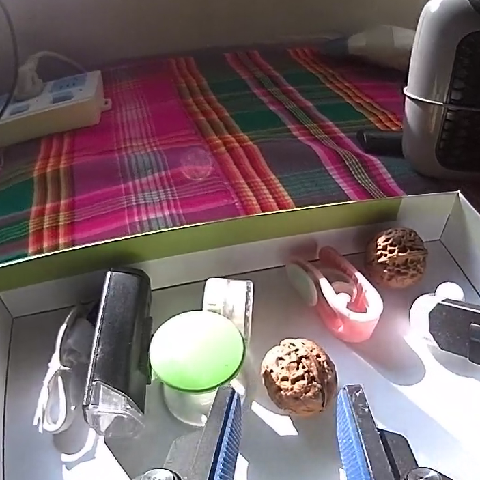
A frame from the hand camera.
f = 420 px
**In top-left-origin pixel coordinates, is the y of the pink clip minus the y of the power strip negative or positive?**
Positive

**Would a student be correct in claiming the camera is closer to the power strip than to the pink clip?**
No

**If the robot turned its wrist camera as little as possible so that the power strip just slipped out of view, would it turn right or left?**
Right

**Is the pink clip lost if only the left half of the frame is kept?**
Yes

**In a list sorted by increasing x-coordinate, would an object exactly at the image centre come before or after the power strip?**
After

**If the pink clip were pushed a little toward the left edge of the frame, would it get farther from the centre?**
No

